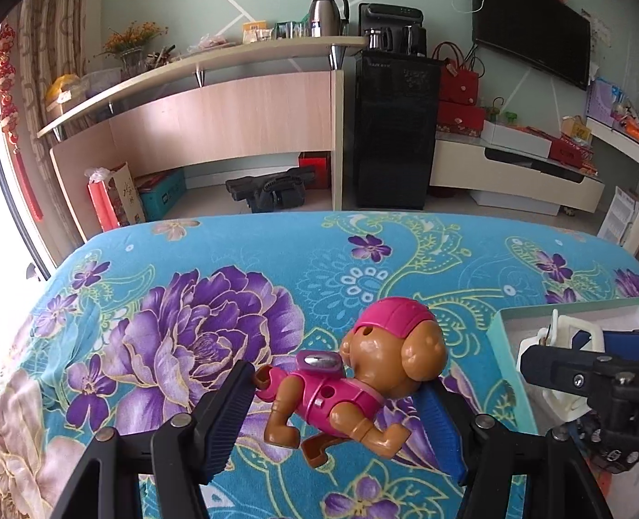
Locate the pink helmet and estimate the distance from the camera (cm). Answer 'can't see it' if you can't see it.
Answer: (395, 315), 10.0 cm
